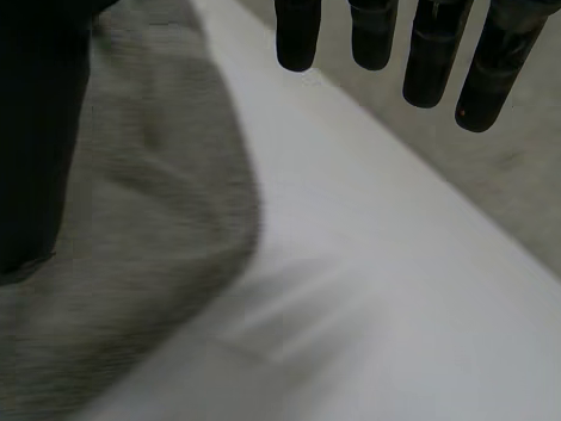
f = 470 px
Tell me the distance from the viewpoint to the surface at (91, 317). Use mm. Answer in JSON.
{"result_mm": 205}
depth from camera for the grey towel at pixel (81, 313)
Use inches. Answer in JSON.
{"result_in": 8.1}
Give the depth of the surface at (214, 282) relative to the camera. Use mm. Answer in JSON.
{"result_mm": 262}
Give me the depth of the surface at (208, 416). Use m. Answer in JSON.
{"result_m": 0.196}
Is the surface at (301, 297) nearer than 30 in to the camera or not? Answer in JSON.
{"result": true}
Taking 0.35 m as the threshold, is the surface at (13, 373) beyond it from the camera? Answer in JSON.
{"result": false}
